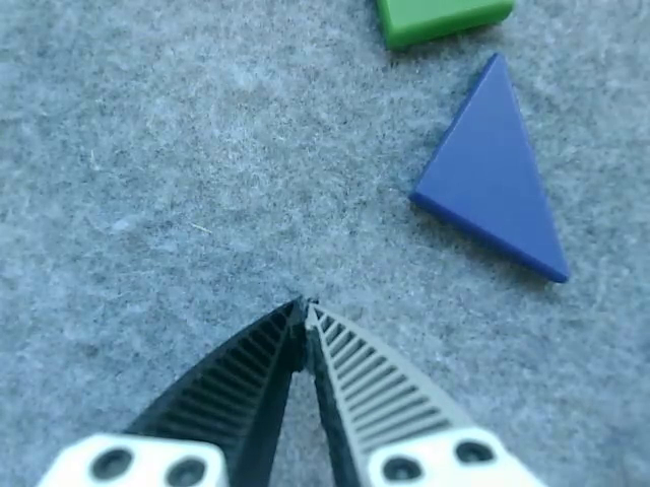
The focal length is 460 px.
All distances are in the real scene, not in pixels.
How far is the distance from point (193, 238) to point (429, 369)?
7.7 centimetres

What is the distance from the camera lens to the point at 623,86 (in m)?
0.130

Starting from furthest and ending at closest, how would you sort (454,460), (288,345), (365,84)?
(365,84), (288,345), (454,460)

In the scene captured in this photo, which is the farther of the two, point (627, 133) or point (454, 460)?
point (627, 133)

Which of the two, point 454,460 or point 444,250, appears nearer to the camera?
point 454,460

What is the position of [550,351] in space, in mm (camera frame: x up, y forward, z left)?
(-29, 126, -62)

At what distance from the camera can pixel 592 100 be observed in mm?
130

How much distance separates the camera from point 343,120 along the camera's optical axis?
134 millimetres

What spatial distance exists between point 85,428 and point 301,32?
0.430ft

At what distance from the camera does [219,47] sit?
137 millimetres

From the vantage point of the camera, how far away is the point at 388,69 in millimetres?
134

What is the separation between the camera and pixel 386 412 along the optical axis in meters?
0.084

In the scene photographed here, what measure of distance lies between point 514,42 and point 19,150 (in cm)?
15.0

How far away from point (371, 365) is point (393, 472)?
0.089ft

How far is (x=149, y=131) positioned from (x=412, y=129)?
0.077m

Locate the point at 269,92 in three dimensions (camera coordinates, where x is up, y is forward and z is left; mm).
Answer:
(45, 135, 17)

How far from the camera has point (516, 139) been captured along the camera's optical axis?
12.2 cm

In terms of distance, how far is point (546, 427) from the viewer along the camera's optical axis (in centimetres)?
12.5

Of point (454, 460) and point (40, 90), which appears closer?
point (454, 460)

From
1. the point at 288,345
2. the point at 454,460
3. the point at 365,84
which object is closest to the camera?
the point at 454,460

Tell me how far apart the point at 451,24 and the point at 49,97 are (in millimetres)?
120

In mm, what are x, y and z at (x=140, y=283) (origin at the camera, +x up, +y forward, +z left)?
(-11, 134, 54)

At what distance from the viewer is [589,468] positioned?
0.406ft
